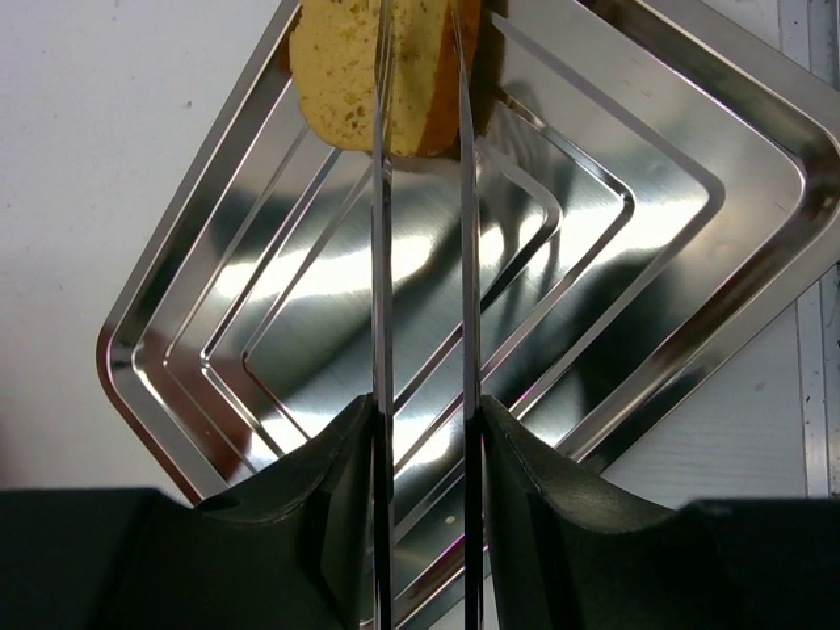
If the silver tray at (660,160) slid sideways at a constant speed, which way, left or right, would get it out of the photo later?
left

Looking at a transparency of this image from its reverse side, is the silver tray at (660,160) to the left or right?
left

Were the tan bread slice at (334,38) moved across to the gripper's other side, would it appear right of the gripper in the image?
yes

